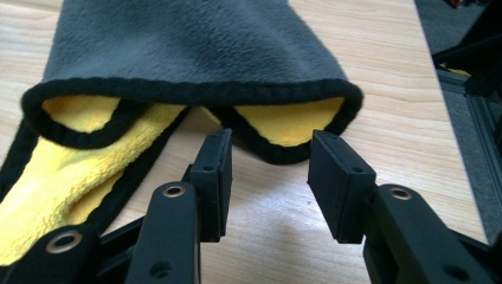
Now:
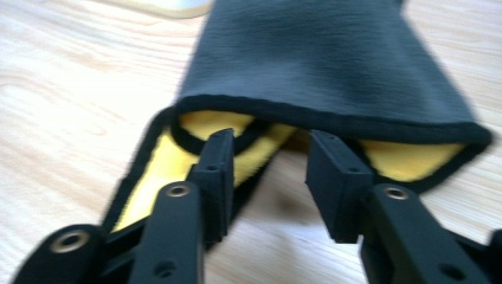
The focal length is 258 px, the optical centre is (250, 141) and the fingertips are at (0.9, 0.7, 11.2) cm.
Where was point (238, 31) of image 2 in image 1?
[94, 10]
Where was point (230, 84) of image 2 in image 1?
[89, 67]
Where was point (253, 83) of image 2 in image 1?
[112, 63]
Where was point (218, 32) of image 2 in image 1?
[75, 13]
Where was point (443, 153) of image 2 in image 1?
[324, 114]
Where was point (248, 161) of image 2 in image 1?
[127, 146]
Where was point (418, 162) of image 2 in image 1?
[303, 126]
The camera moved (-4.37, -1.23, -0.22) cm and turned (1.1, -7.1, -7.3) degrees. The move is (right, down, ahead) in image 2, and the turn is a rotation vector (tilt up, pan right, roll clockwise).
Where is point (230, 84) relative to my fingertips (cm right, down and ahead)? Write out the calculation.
Match in image 1: (89, 67)
Lens distortion: small
With the camera's turn undone = (89, 67) rotated by (-1.1, 7.1, 7.3) degrees = (140, 60)
Disparity in x = 140 − 230 = -90 px
Pixels from centre = 140 − 250 = -110 px
Depth = (focal length × move right − pixels from centre × move ahead) ÷ disparity = (258 × (-4.37) − (-110) × (-0.22)) ÷ (-90) = (-1127.46 − 24.2) ÷ (-90) = -1151.66 ÷ (-90) = 12.8 cm
Right of the camera = (x − centre x) × depth ÷ focal length = (230 − 250) × 12.8 ÷ 258 = -1.0 cm
Down from the camera = (y − centre y) × depth ÷ focal length = (84 − 141) × 12.8 ÷ 258 = -2.8 cm
Offset = (right, down, depth) − fingertips = (-1.0, -2.8, 12.8) − (0.9, 0.7, 11.2) = (-1.9, -3.5, 1.6) cm
Between the fingers? no
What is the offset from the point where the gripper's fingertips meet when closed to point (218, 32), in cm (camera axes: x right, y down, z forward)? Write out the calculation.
Match in image 1: (75, 13)
Lens distortion: small
With the camera's turn undone = (75, 13) rotated by (-1.1, 7.1, 7.3) degrees = (135, 10)
Disparity in x = 135 − 218 = -83 px
Pixels from centre = 135 − 250 = -115 px
Depth = (focal length × move right − pixels from centre × move ahead) ÷ disparity = (258 × (-4.37) − (-115) × (-0.22)) ÷ (-83) = (-1127.46 − 25.3) ÷ (-83) = -1152.76 ÷ (-83) = 13.9 cm
Right of the camera = (x − centre x) × depth ÷ focal length = (218 − 250) × 13.9 ÷ 258 = -1.7 cm
Down from the camera = (y − centre y) × depth ÷ focal length = (32 − 141) × 13.9 ÷ 258 = -5.9 cm
Offset = (right, down, depth) − fingertips = (-1.7, -5.9, 13.9) − (0.9, 0.7, 11.2) = (-2.6, -6.6, 2.7) cm
Between the fingers? no
